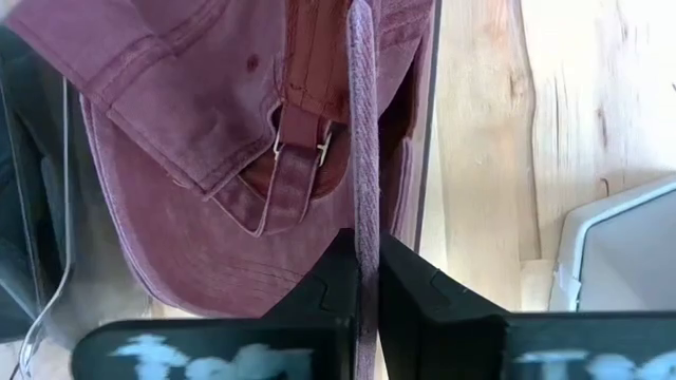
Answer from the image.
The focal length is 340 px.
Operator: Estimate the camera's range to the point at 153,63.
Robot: Approx. 153 mm.
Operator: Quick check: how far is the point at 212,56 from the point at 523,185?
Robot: Approx. 190 mm.
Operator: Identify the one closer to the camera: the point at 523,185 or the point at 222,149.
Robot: The point at 222,149.
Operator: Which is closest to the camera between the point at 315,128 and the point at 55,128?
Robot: The point at 315,128.
